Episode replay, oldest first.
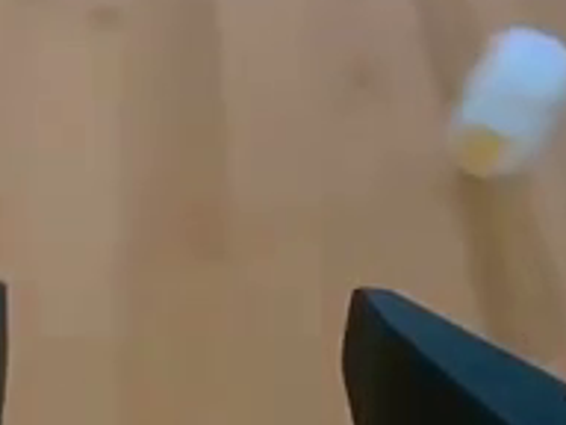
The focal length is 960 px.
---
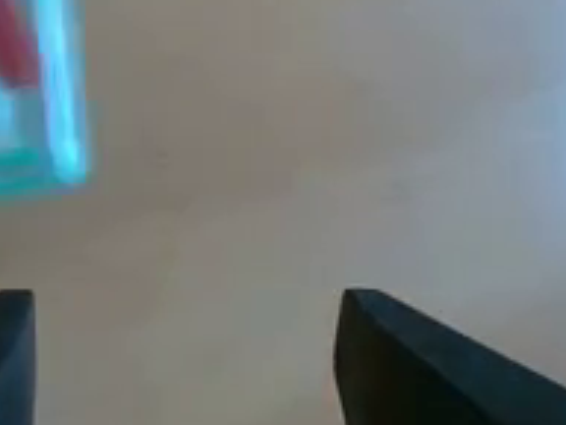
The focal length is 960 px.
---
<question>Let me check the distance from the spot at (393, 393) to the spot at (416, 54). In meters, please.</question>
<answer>0.128</answer>
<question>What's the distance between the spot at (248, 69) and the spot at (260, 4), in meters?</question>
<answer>0.012</answer>
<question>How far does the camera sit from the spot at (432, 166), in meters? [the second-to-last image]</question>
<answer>0.425</answer>
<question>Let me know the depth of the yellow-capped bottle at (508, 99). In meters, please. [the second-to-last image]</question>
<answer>0.379</answer>
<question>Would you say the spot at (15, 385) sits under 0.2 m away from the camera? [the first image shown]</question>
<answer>no</answer>
